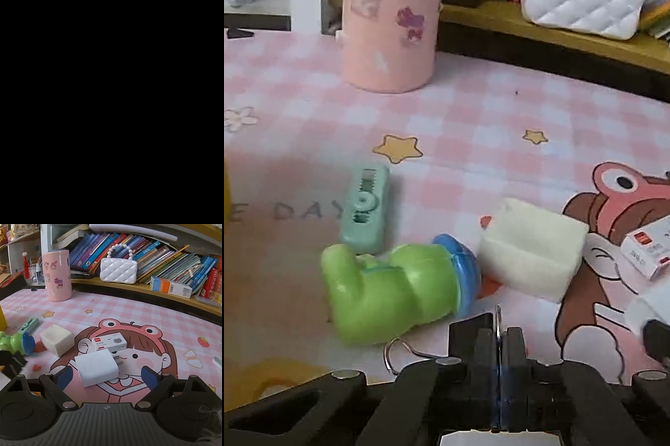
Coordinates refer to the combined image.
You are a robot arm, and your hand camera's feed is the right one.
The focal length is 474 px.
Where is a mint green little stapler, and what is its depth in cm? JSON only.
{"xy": [365, 206], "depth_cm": 26.4}
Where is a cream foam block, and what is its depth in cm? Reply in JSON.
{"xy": [533, 247], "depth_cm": 24.9}
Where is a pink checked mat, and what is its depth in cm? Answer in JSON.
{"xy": [631, 143], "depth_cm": 40.4}
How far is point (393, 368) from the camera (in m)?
0.215
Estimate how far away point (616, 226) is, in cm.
31.9
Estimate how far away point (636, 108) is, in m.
0.454
